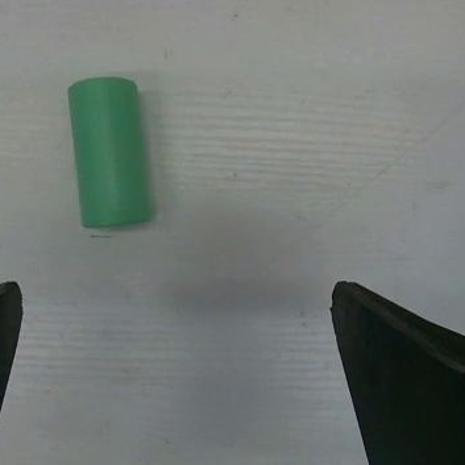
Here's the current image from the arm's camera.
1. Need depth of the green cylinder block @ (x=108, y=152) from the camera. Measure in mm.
about 205 mm
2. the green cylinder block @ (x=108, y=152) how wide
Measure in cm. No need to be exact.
about 3 cm
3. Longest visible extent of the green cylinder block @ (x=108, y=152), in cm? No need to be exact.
about 6 cm
